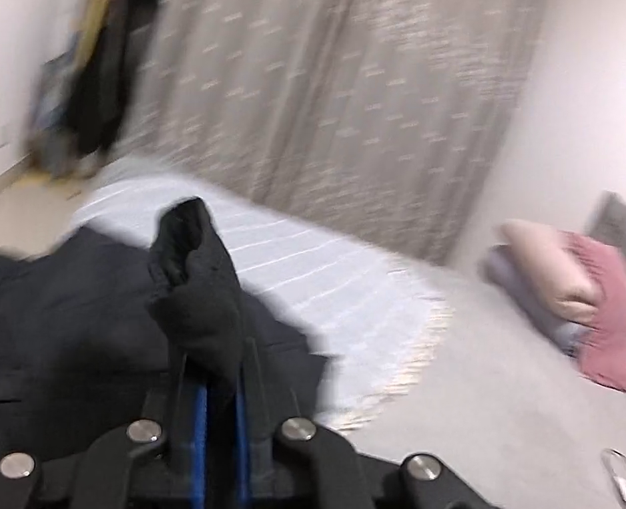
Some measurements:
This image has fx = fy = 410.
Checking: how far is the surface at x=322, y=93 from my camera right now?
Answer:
6.4 feet
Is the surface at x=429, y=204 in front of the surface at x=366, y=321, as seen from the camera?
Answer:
No
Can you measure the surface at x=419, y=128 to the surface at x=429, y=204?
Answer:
1.5 feet
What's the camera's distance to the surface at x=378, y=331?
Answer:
2.8 feet
